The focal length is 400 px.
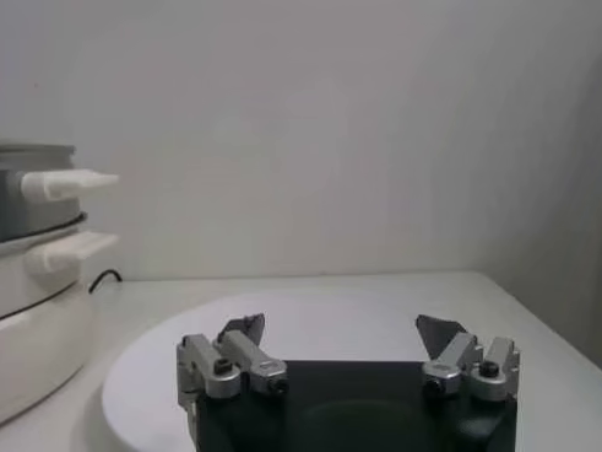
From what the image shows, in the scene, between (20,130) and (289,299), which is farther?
(20,130)

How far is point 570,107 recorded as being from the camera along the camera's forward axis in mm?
584

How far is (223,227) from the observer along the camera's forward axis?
660 millimetres

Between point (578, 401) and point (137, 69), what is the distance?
0.678 meters

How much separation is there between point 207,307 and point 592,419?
14.89 inches

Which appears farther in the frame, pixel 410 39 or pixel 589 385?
pixel 410 39

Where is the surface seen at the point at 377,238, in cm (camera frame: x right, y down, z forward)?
(12.4, 2.1, 64.5)

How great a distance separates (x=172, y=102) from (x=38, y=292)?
37.3cm

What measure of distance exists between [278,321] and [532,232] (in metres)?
0.441

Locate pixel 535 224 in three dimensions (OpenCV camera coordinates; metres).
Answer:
(0.378, -0.003, 0.624)

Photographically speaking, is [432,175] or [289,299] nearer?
[289,299]

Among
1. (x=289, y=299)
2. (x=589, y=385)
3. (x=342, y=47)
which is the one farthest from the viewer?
(x=342, y=47)

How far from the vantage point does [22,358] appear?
1.079 ft

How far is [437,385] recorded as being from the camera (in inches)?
5.54

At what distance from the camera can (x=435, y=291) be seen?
1.857ft

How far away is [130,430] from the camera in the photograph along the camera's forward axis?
276 mm

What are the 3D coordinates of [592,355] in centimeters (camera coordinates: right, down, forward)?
(51.0, 22.6, 66.7)

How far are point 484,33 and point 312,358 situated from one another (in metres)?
0.516

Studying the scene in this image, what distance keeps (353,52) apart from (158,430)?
53.2 cm

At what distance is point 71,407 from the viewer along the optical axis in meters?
0.350

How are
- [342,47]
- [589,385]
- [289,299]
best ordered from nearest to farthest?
[589,385] → [289,299] → [342,47]

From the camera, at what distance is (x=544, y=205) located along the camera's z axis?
0.617m

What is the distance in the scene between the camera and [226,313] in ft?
1.534
